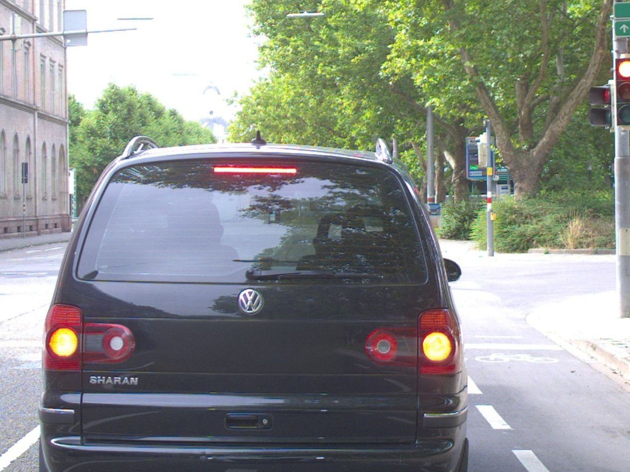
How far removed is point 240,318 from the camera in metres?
6.46

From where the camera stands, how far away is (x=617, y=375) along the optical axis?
49.5ft

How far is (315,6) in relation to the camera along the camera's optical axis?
66.0 m

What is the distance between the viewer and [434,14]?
44568mm

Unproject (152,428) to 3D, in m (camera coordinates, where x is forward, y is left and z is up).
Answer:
(6.41, 0.60, -0.71)

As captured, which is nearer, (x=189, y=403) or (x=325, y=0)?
(x=189, y=403)

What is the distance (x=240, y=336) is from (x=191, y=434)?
1.33ft

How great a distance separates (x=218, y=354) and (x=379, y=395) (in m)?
0.62

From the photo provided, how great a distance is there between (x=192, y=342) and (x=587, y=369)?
9.38 m

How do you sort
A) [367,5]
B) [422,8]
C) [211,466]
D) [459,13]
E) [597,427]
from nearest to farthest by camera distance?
[211,466], [597,427], [422,8], [459,13], [367,5]

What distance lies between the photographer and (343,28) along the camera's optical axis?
62351mm

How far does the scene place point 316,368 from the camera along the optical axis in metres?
6.51

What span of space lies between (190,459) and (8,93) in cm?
6463

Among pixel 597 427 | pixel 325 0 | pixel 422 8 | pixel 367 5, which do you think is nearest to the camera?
pixel 597 427

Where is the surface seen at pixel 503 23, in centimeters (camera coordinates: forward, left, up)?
(4322, -474, 532)

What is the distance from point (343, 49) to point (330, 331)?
5655 centimetres

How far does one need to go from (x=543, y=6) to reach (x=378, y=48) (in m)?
21.9

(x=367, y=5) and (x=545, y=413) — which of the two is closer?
(x=545, y=413)

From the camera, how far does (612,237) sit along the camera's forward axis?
142 feet

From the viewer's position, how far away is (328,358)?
6.47 metres

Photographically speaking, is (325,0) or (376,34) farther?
(325,0)

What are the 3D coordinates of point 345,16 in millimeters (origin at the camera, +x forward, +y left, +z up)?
(65037, -1149, 8263)

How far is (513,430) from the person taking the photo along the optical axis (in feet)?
37.8
